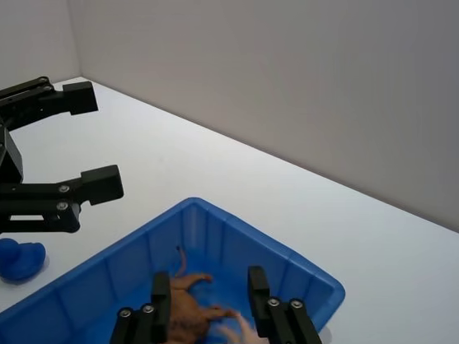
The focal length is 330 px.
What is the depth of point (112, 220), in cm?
43.6
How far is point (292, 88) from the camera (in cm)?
48.3
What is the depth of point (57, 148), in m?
0.576
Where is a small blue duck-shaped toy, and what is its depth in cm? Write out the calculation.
Location: (18, 261)
Edge pixels: (12, 281), (18, 242)
Apparent span = sqrt((18 - 12)^2 + (281 - 242)^2) = 39 px
Actual span ≈ 4.2 cm
Depth = focal length * actual span / apparent span = 330 * 4.2 / 39 = 35.5 cm
